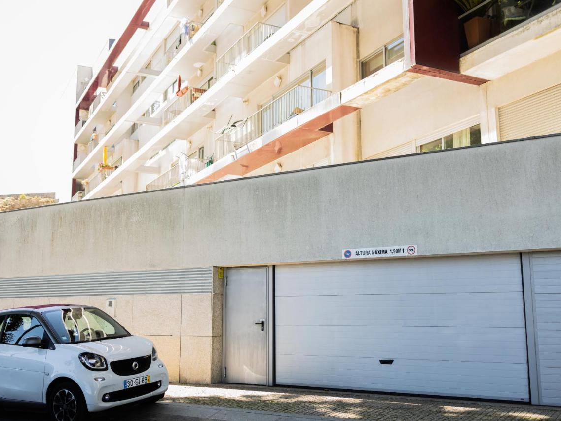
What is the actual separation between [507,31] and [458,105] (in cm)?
234

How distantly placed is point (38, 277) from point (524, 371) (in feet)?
38.3

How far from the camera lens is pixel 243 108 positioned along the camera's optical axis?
72.3 ft

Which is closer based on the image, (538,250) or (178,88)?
(538,250)

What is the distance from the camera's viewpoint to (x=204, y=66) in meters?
25.9

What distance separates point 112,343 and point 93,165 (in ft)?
126

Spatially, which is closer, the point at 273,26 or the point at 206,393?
the point at 206,393

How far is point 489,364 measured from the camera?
30.7ft

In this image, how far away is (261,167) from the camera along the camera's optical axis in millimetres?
20132

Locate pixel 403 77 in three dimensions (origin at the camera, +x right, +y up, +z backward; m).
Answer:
(2.77, 3.00, -12.60)

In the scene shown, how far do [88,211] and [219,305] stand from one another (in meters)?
4.51

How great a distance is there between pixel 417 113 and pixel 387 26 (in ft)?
9.10

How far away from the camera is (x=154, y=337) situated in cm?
1240

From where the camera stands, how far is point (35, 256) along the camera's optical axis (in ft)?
48.2

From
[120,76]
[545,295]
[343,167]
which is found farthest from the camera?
[120,76]

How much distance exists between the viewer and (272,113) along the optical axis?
1928cm

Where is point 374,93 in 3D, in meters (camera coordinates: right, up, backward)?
(2.32, 2.89, -13.76)

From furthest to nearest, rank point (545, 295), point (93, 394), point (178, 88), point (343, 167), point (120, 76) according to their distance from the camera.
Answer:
point (120, 76) → point (178, 88) → point (343, 167) → point (545, 295) → point (93, 394)

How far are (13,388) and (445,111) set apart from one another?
10.7 metres

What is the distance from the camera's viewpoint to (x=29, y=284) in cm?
1464

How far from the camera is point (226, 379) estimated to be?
38.7 feet

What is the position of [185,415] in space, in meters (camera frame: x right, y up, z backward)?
(-1.43, -3.09, -8.39)

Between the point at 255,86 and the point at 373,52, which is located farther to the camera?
the point at 255,86
